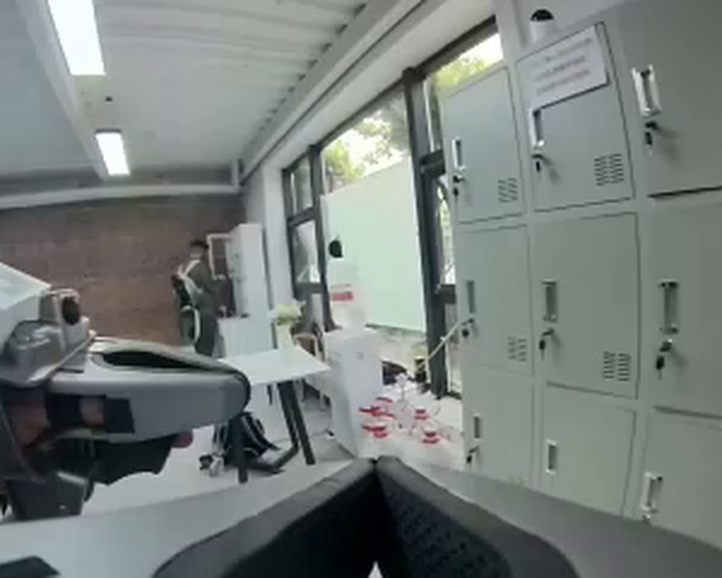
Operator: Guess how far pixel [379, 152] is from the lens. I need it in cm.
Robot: 283.3 cm
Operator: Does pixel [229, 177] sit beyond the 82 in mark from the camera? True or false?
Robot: true
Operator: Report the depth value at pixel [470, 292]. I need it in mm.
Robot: 1126 mm
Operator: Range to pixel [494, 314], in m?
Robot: 1.047 m
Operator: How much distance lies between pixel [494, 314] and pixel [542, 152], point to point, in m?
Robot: 0.481 m
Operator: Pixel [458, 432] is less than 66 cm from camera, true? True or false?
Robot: false
